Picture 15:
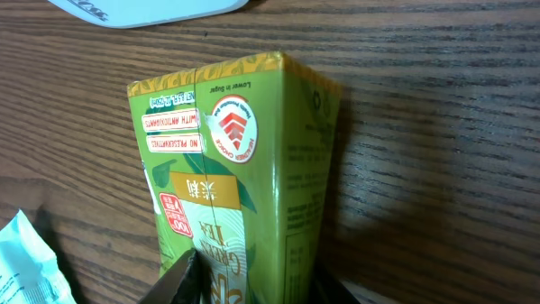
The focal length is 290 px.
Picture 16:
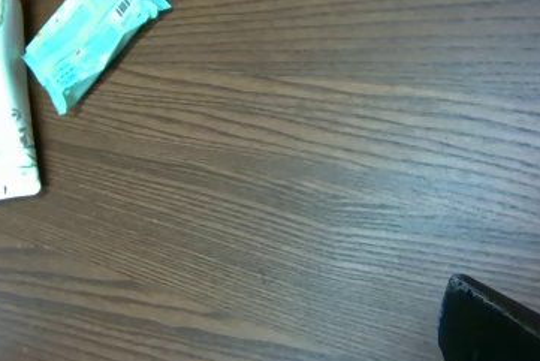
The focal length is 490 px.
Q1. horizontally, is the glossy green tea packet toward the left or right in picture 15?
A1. left

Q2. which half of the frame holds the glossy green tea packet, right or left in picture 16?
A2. left

